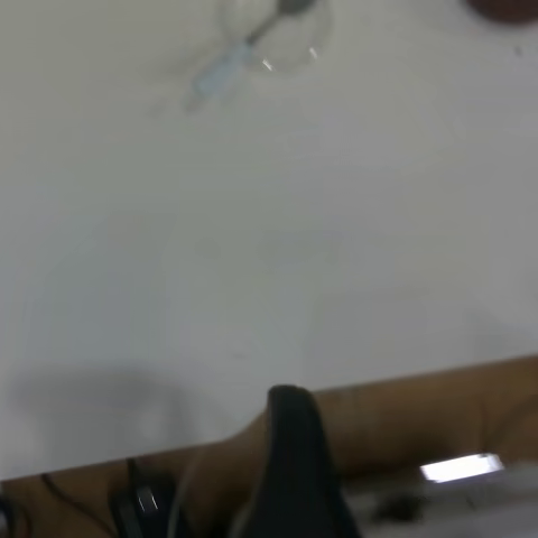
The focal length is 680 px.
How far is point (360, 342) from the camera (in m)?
0.531
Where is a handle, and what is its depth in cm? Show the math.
Location: (213, 79)
Endpoints: (196, 93), (250, 44)
Size in the image = √((250 - 196)² + (93 - 44)²) = 73 px
Physical size ≈ 5.8 cm
Depth = focal length · physical size / size in the image = 680 · 5.8 / 73 = 54.0 cm
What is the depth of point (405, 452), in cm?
140.1
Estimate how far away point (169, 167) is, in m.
0.529
